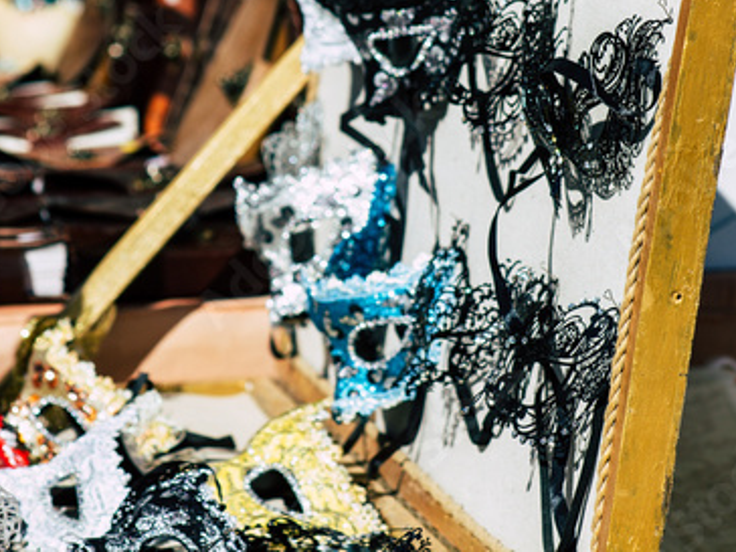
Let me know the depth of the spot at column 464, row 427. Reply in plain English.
The spot at column 464, row 427 lies at roughly 44.9 inches from the camera.
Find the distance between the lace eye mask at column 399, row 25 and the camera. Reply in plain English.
The camera depth at the lace eye mask at column 399, row 25 is 46.0 inches.
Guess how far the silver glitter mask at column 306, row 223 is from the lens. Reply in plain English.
The camera sees the silver glitter mask at column 306, row 223 at a depth of 50.5 inches.
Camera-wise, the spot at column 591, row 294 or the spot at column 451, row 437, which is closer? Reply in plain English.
In the comparison between the spot at column 591, row 294 and the spot at column 451, row 437, the closer to the camera is the spot at column 591, row 294.
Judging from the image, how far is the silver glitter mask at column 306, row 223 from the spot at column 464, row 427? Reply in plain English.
In the real scene, the silver glitter mask at column 306, row 223 and the spot at column 464, row 427 are separated by 8.2 inches, point to point.
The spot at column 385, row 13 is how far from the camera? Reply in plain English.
Seen from the camera, the spot at column 385, row 13 lies at a depth of 46.1 inches.
